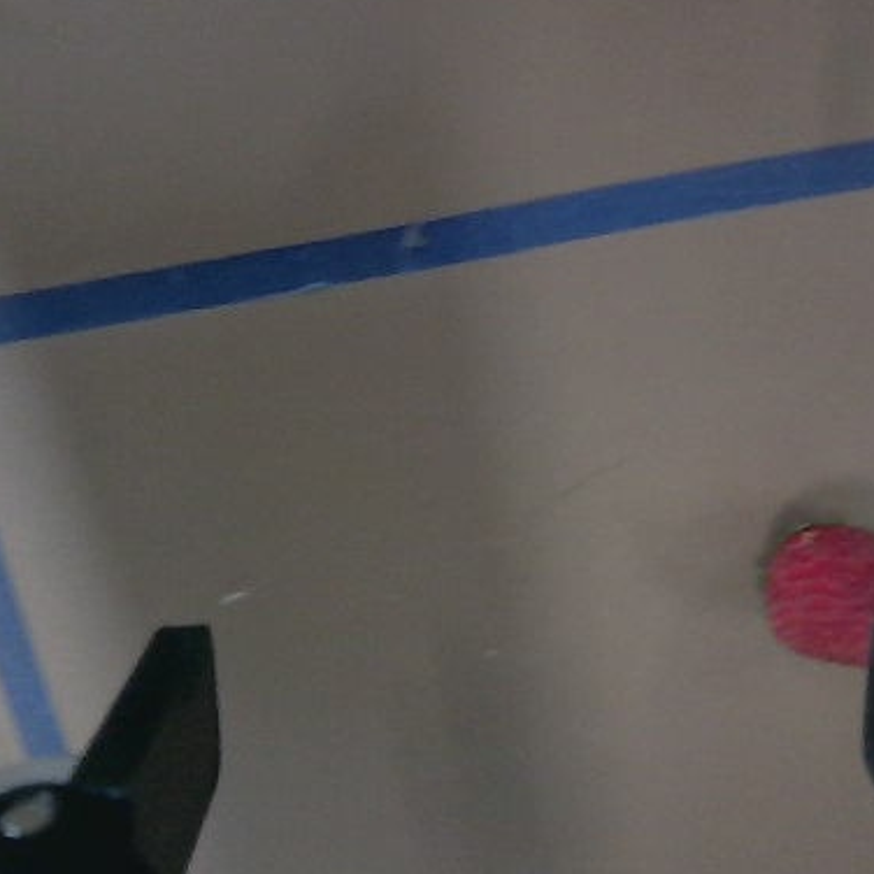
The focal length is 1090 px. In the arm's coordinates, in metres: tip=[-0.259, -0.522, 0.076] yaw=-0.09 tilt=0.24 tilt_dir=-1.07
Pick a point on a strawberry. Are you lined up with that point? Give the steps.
Strawberry: pixel (837, 593)
Going straight down, the gripper lands at: (470, 428)
Gap right in the image ~ 0.075 m
Gap up in the image ~ -0.033 m
Image right, in the arm's axes = (cos(yaw), sin(yaw)) = (cos(-0.09), sin(-0.09)) = (0.996, -0.090)
Image up, in the arm's axes = (-sin(yaw), cos(yaw)) = (0.090, 0.996)
Move = gap right * image right + gap up * image up = 0.075 * (0.996, -0.090) + (-0.033) * (0.090, 0.996) = (0.072, -0.040) m
Target = tip + move = (-0.259, -0.522) + (0.072, -0.040) = (-0.187, -0.562) m
Distance to move = sqrt(0.072**2 + (-0.040)**2) = 0.082 m
Lined up (within 0.02 m)? 0.082 >= 0.02, so no
